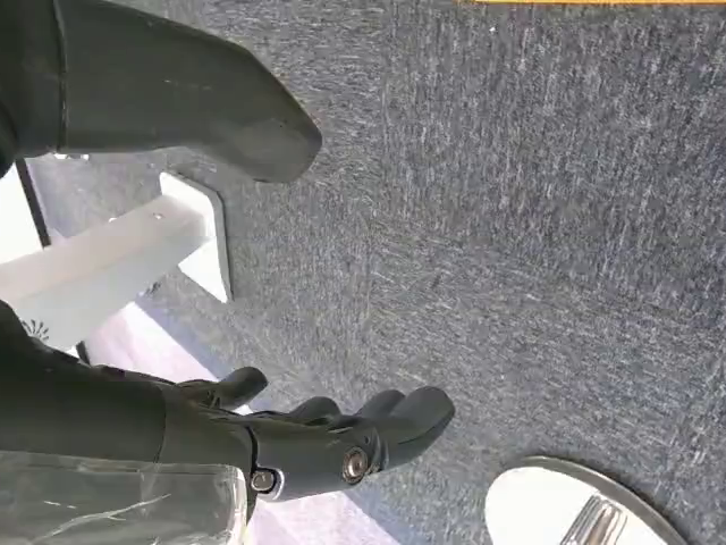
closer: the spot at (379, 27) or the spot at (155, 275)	The spot at (379, 27)
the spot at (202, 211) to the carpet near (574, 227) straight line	864 mm
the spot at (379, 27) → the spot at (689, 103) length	387 mm
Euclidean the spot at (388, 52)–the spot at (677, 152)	376 mm
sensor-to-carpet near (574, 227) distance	602 mm
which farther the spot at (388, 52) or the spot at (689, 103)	The spot at (388, 52)
